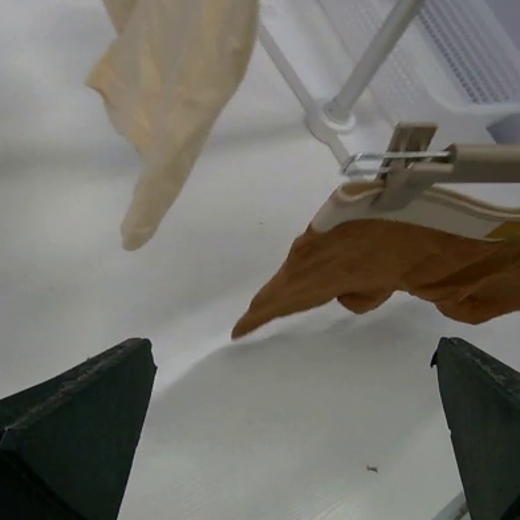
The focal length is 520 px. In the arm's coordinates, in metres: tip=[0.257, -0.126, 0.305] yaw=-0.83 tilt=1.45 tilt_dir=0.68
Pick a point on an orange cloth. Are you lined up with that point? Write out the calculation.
Orange cloth: pixel (483, 260)
Spot straight below the gripper: (130, 499)
Error right in the picture ≈ 0.181 m
Error up in the picture ≈ 0.139 m
Picture right, in the arm's axes = (cos(yaw), sin(yaw)) = (cos(-0.83), sin(-0.83)) = (0.675, -0.738)
Picture up, in the arm's axes = (-sin(yaw), cos(yaw)) = (0.738, 0.675)
Move = error right · picture right + error up · picture up = 0.181 · (0.675, -0.738) + 0.139 · (0.738, 0.675) = (0.225, -0.040) m
Goal = tip + move = (0.257, -0.126) + (0.225, -0.040) = (0.482, -0.166) m
Length of the move = √(0.225² + (-0.040)²) = 0.229 m
Lined up (within 0.02 m)? 0.229 ≥ 0.02, so no
